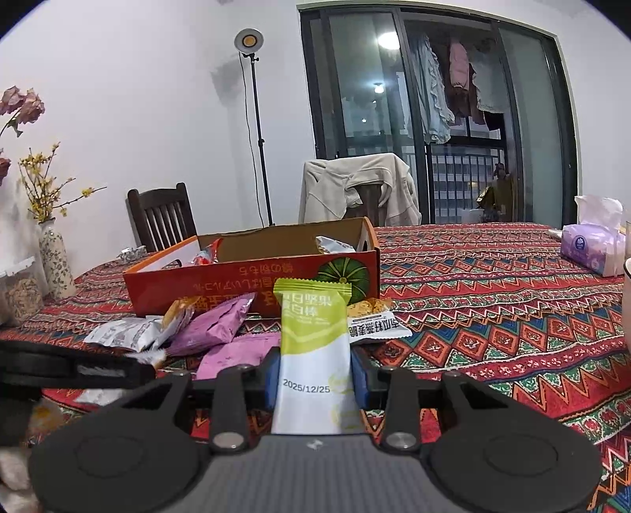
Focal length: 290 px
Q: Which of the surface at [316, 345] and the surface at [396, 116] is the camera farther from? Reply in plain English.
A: Comparing the surface at [316, 345] with the surface at [396, 116], the object at greater depth is the surface at [396, 116].
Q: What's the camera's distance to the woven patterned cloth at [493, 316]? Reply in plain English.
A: Seen from the camera, the woven patterned cloth at [493, 316] lies at a depth of 271 millimetres.
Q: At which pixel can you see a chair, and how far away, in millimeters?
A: [164, 215], 1101 millimetres
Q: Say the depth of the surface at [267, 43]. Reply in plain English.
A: The surface at [267, 43] is at a depth of 1539 millimetres.
